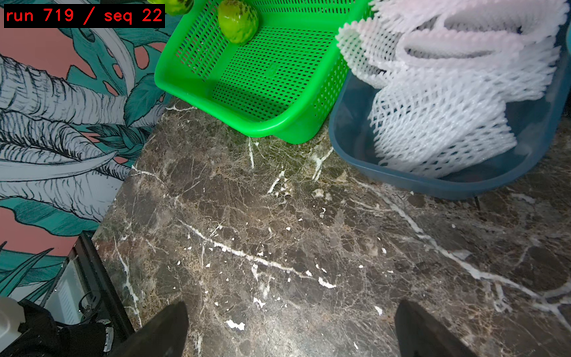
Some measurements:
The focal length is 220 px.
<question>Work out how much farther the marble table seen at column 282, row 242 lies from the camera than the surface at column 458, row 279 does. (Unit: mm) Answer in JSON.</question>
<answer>{"estimate_mm": 96}</answer>
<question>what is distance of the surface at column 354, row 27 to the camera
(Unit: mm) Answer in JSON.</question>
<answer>{"estimate_mm": 198}</answer>
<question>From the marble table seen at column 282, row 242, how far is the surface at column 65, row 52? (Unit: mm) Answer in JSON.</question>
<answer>{"estimate_mm": 563}</answer>
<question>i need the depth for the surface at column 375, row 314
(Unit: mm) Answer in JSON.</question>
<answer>{"estimate_mm": 216}</answer>
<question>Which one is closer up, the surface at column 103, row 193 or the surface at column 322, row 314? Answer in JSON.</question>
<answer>{"estimate": "surface at column 322, row 314"}</answer>
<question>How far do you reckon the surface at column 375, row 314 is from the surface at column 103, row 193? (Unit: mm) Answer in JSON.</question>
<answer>{"estimate_mm": 675}</answer>
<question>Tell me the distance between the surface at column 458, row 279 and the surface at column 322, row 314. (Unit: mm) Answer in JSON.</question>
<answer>{"estimate_mm": 134}</answer>
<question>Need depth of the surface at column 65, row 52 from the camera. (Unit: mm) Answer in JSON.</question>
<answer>{"estimate_mm": 461}</answer>
